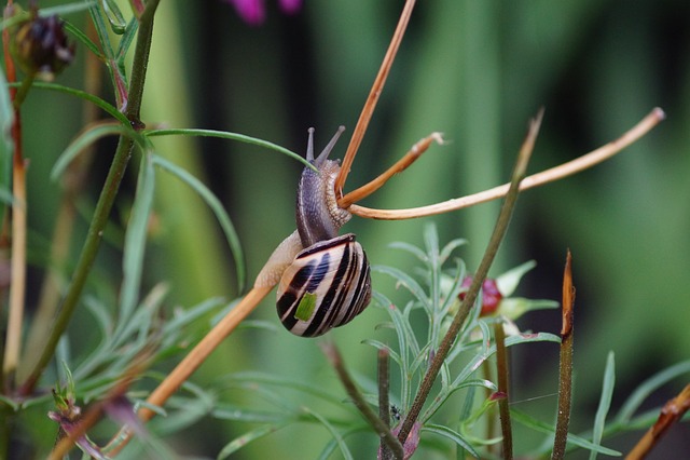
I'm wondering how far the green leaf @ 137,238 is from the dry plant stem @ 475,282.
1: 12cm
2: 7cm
2
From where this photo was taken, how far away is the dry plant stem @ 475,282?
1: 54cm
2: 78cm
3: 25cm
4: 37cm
3
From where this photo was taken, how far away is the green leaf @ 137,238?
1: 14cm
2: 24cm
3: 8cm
2
